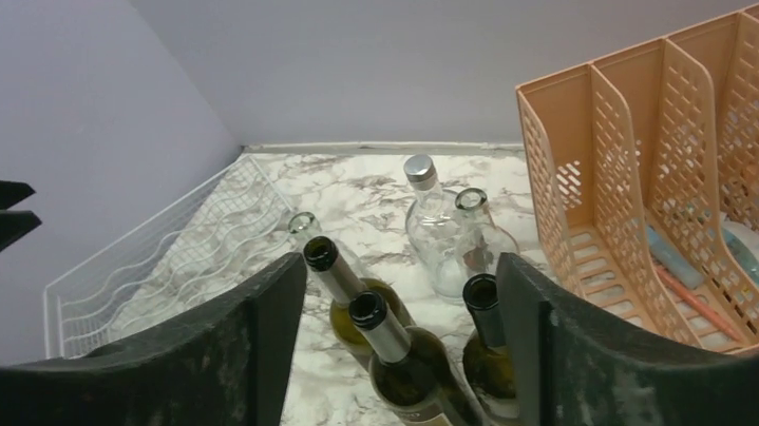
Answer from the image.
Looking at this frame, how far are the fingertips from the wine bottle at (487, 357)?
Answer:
The wine bottle at (487, 357) is located 9.5 in from the end effector's fingertips.
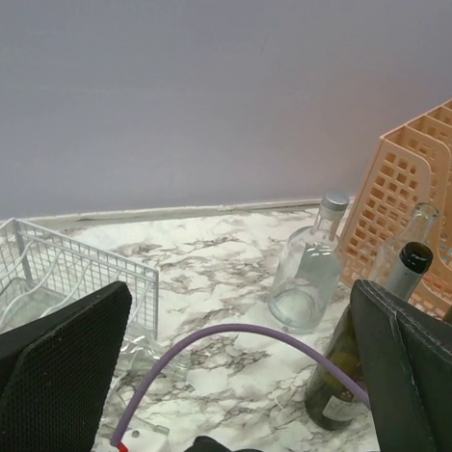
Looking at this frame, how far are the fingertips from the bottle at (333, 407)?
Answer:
The bottle at (333, 407) is located 16.0 in from the end effector's fingertips.
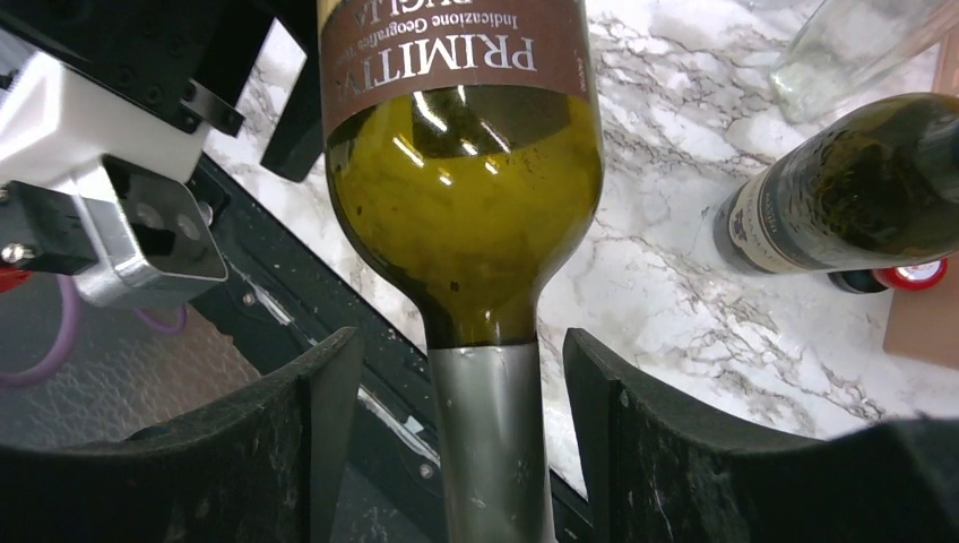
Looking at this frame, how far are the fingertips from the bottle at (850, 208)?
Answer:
The bottle at (850, 208) is located 6.9 in from the end effector's fingertips.
